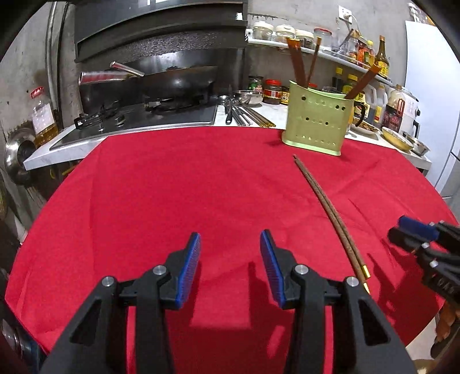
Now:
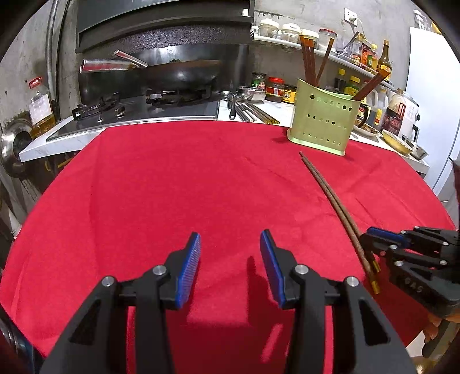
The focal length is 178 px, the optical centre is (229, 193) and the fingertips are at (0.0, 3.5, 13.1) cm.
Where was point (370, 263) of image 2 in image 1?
[360, 265]
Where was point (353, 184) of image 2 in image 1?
[347, 185]
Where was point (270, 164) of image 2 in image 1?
[265, 168]
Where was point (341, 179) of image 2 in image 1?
[334, 180]
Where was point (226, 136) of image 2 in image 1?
[221, 141]
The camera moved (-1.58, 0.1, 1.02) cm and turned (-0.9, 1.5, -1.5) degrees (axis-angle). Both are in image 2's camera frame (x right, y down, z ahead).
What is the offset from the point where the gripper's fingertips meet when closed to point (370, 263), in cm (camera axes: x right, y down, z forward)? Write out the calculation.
Match in image 1: (360, 265)
Lens distortion: too large to triangulate
Depth by eye ≈ 13.7 cm
Right of the camera ≈ 15.4 cm
Down from the camera ≈ 7.5 cm
From the fingertips = (right, down, depth) - fingertips = (15.4, 7.5, 13.7) - (0.0, 3.5, 13.1) = (15.4, 4.0, 0.6) cm
Between the fingers? no
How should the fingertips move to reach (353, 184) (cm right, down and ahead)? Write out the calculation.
Match in image 1: (347, 185)
Lens distortion: too large to triangulate
Depth by eye ≈ 25.3 cm
Right of the camera ≈ 21.5 cm
Down from the camera ≈ -1.6 cm
From the fingertips = (right, down, depth) - fingertips = (21.5, -1.6, 25.3) - (0.0, 3.5, 13.1) = (21.5, -5.1, 12.2) cm
Between the fingers? no
